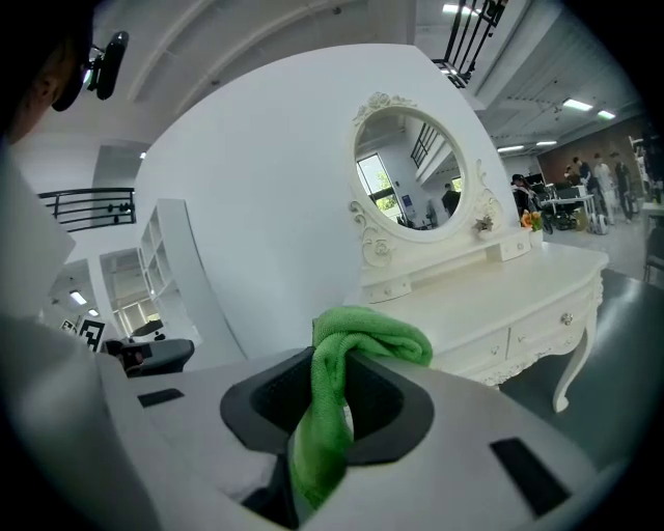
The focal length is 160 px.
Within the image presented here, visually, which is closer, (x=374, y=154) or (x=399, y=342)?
(x=399, y=342)

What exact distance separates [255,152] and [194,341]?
50.81 inches

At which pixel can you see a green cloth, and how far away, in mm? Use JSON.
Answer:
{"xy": [339, 383], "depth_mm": 92}

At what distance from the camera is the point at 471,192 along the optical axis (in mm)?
493

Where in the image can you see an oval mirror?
(408, 179)

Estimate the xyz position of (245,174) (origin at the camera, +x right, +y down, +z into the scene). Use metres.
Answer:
(-0.526, -0.562, 0.784)

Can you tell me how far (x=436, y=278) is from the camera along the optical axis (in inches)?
22.24

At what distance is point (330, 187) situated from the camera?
68.8 cm

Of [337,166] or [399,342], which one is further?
[337,166]

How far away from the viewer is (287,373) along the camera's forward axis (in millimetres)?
69

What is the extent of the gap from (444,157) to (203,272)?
1.694m

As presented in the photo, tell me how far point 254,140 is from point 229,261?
0.787 meters

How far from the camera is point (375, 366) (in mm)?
74

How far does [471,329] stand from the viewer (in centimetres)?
25.9

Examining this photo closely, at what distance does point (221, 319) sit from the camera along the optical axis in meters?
1.049

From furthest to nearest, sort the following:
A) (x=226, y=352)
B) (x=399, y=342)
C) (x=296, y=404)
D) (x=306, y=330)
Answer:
(x=226, y=352), (x=306, y=330), (x=399, y=342), (x=296, y=404)

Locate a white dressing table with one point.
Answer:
(499,301)

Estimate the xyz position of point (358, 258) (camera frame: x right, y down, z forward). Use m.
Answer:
(0.119, -0.044, 0.724)

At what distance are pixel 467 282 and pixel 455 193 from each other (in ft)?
1.351

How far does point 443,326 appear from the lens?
12.29 inches
